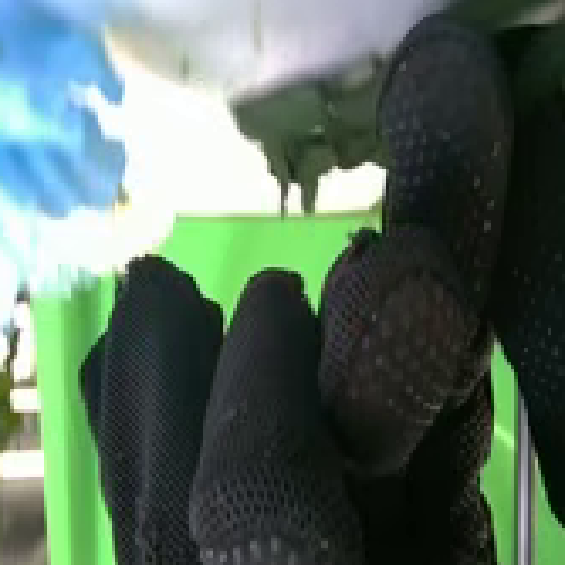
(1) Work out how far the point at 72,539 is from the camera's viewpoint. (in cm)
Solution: Approximately 124.9 centimetres.
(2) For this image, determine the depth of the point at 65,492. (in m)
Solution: Approximately 1.239 metres.
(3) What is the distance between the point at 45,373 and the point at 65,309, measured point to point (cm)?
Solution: Approximately 12.8 centimetres.
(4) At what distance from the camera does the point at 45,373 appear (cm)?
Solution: Approximately 123.5 centimetres.
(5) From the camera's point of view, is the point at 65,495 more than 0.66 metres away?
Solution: Yes.
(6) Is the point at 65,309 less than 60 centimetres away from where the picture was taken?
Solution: No.
